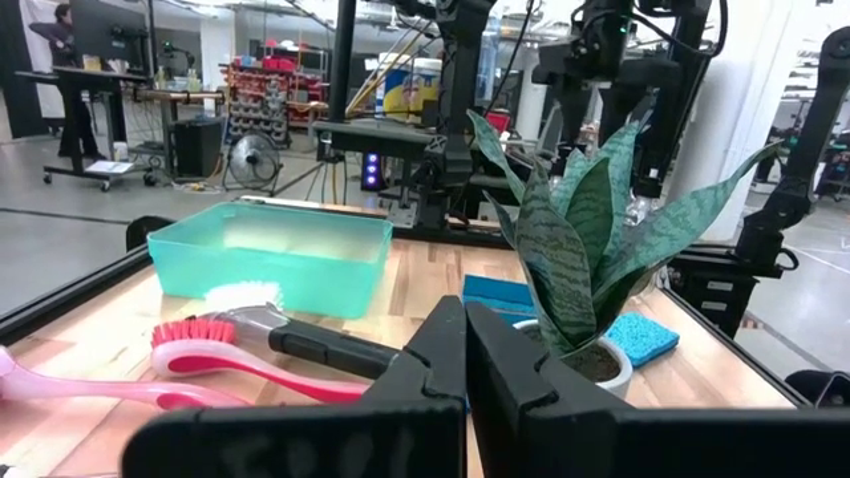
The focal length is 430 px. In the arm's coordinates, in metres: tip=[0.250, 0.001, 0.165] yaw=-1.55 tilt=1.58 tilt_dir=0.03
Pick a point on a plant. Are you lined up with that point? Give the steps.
Plant: at (591, 259)
Where the gripper would land if lowered straight down: below the picture
Offset right in the picture ≈ 0.109 m
Offset up in the picture ≈ 0.185 m
Picture right, in the arm's axes = (cos(yaw), sin(yaw)) = (cos(-1.55), sin(-1.55)) = (0.021, -1.000)
Picture up, in the arm's axes = (-sin(yaw), cos(yaw)) = (1.000, 0.021)
Move = offset right · picture right + offset up · picture up = 0.109 · (0.021, -1.000) + 0.185 · (1.000, 0.021) = (0.187, -0.105) m
New position = tip + move = (0.250, 0.001) + (0.187, -0.105) = (0.437, -0.104) m
Distance to move = √(0.187² + (-0.105)²) = 0.214 m
Lined up (within 0.02 m)? 0.214 ≥ 0.02, so no
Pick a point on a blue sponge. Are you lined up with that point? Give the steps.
Blue sponge: at (644, 339)
Where the gripper would land if lowered straight down: below the picture
Offset right in the picture ≈ 0.253 m
Offset up in the picture ≈ 0.326 m
Picture right, in the arm's axes = (cos(yaw), sin(yaw)) = (cos(-1.55), sin(-1.55)) = (0.021, -1.000)
Picture up, in the arm's axes = (-sin(yaw), cos(yaw)) = (1.000, 0.021)
Move = offset right · picture right + offset up · picture up = 0.253 · (0.021, -1.000) + 0.326 · (1.000, 0.021) = (0.331, -0.246) m
New position = tip + move = (0.250, 0.001) + (0.331, -0.246) = (0.581, -0.245) m
Distance to move = √(0.331² + (-0.246)²) = 0.412 m
Lined up (within 0.02 m)? 0.412 ≥ 0.02, so no
